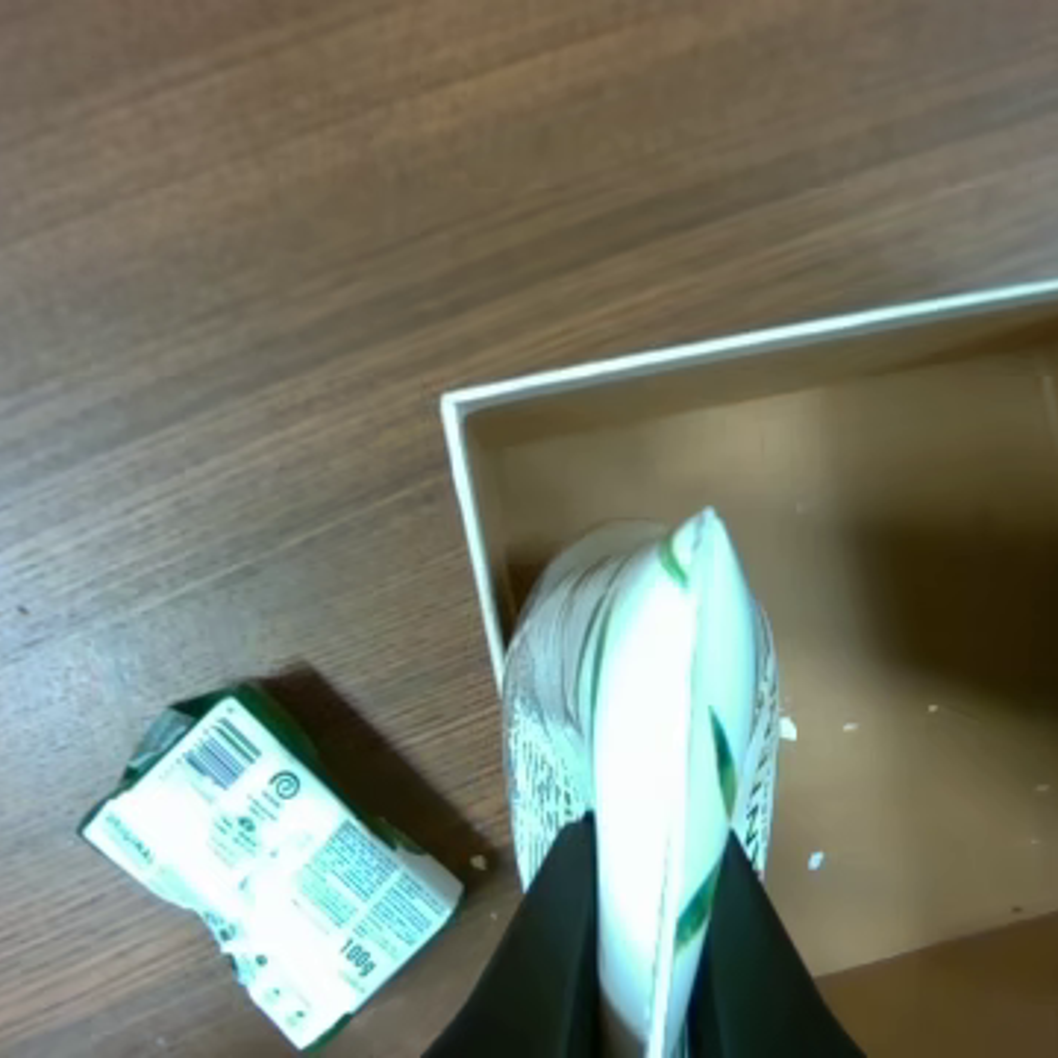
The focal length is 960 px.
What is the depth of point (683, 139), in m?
0.292
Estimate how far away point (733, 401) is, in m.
0.283
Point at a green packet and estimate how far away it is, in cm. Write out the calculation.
Location: (318, 894)
Edges: (146, 736), (389, 975)
Span in pixels = sqrt((389 - 146)^2 + (975 - 736)^2) = 341 px
Real span: about 9.2 cm
Depth = focal length * real span / span in pixels = 960 * 9.2 / 341 = 25.9 cm
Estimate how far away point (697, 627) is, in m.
0.084
